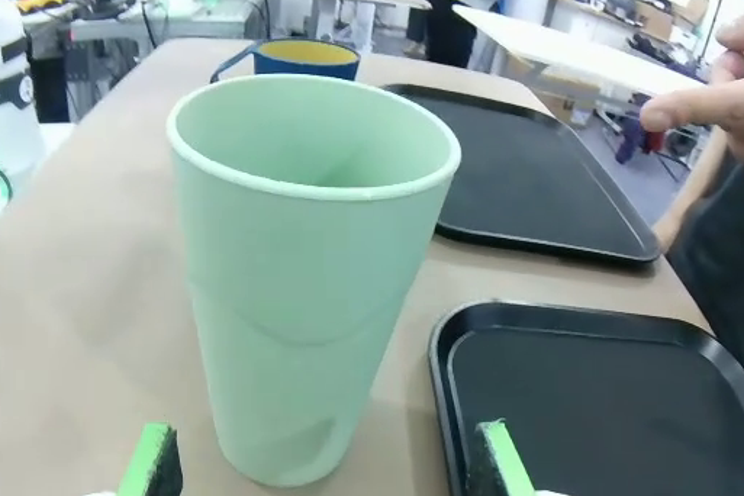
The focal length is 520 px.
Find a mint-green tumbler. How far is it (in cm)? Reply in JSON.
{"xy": [302, 267], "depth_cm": 13.4}
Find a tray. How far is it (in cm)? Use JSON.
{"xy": [634, 416], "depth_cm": 28.3}
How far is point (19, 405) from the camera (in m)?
0.243
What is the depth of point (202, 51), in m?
0.715
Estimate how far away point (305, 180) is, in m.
0.206
